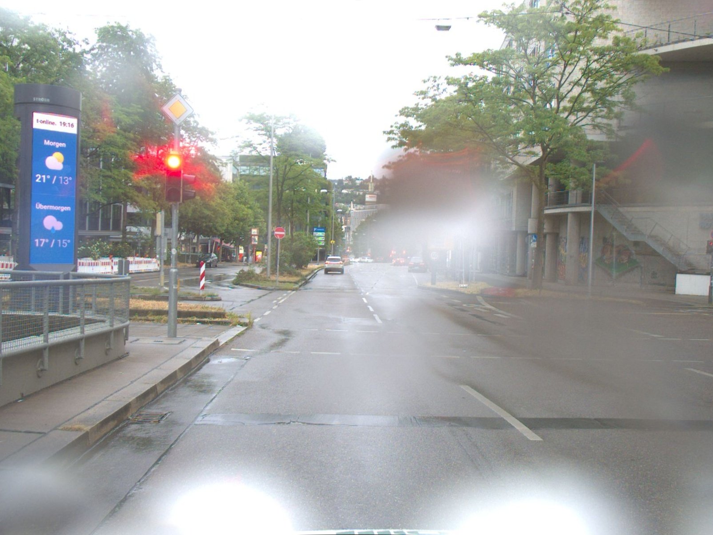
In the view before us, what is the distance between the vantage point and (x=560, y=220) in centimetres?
5277

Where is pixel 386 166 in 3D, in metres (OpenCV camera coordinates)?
(1.95, -6.30, 47.24)

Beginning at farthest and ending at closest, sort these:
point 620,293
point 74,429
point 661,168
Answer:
1. point 661,168
2. point 620,293
3. point 74,429

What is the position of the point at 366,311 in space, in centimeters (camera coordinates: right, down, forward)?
(32, 135, 2312)

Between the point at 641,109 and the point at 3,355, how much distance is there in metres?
34.8

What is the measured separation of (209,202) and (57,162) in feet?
211

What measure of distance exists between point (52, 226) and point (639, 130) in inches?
1356

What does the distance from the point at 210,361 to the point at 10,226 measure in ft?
157

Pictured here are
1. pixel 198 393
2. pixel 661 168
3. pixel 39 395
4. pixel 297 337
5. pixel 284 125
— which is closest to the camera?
pixel 39 395

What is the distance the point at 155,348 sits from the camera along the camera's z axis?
11.0 meters

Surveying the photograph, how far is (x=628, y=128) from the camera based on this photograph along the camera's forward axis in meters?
41.8

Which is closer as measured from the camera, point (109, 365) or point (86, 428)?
point (86, 428)

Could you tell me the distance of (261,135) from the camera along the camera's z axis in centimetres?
4601

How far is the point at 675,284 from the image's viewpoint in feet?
134

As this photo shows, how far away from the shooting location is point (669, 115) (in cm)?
4201

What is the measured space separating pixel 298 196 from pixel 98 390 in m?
49.5

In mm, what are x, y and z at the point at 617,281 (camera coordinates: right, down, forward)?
(15974, 800, 44097)

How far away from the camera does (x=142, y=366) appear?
929 centimetres

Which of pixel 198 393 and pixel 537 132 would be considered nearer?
pixel 198 393

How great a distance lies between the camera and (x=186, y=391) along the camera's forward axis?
8.73 m

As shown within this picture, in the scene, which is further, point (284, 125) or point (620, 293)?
point (284, 125)

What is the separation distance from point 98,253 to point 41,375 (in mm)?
49730

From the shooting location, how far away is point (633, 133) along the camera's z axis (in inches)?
1634
